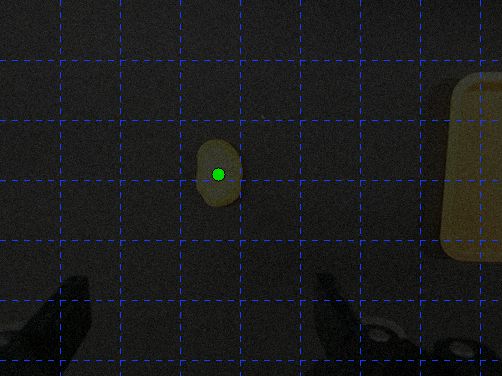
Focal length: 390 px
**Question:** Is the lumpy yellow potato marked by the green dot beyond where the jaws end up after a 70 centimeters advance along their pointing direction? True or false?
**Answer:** false

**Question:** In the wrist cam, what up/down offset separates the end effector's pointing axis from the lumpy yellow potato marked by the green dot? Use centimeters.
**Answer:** 0.5 centimeters up

